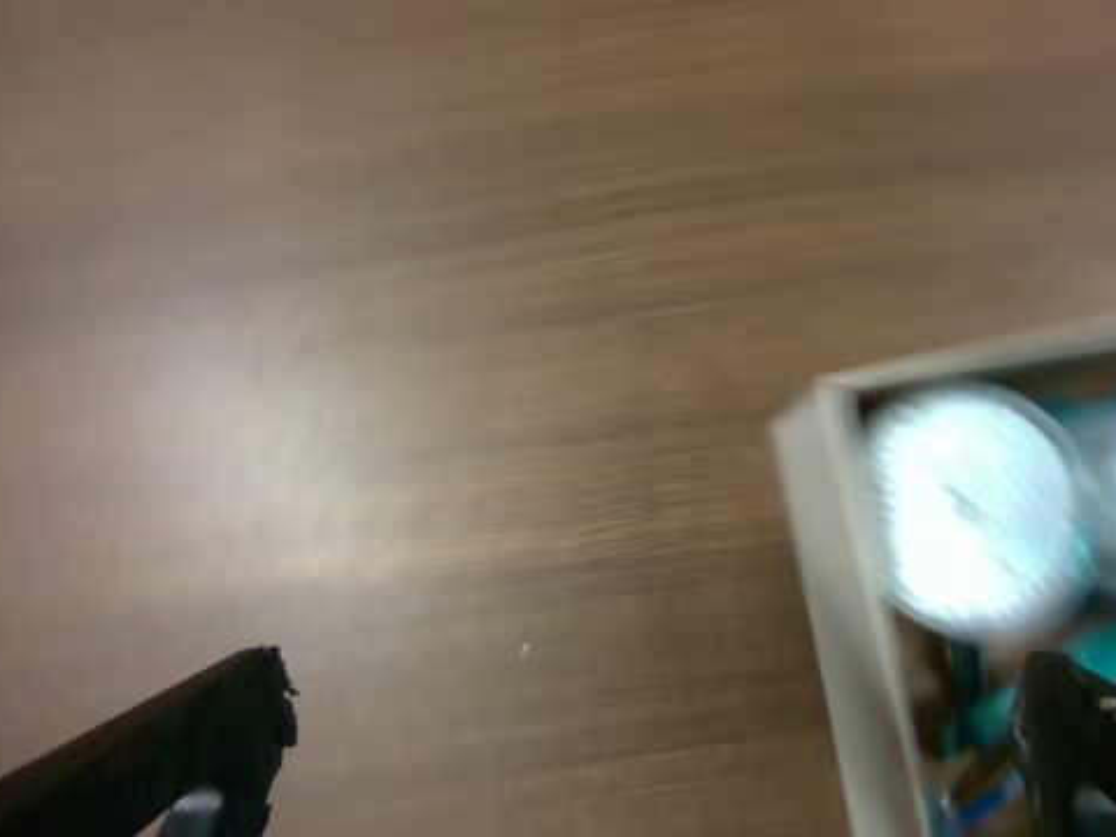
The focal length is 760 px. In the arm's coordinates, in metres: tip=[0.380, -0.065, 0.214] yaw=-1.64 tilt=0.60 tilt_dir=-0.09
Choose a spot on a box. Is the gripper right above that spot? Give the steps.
Box: at (1089, 352)
Going straight down, the gripper lands at: (644, 580)
Error right in the picture ~ 0.139 m
Error up in the picture ~ 0.076 m
Picture right, in the arm's axes = (cos(yaw), sin(yaw)) = (cos(-1.64), sin(-1.64)) = (-0.069, -0.998)
Picture up, in the arm's axes = (-sin(yaw), cos(yaw)) = (0.998, -0.069)
Move = error right * picture right + error up * picture up = 0.139 * (-0.069, -0.998) + 0.076 * (0.998, -0.069) = (0.066, -0.144) m
Target = tip + move = (0.380, -0.065) + (0.066, -0.144) = (0.446, -0.209) m
Length of the move = sqrt(0.066**2 + (-0.144)**2) = 0.158 m
Lined up (within 0.02 m)? 0.158 >= 0.02, so no
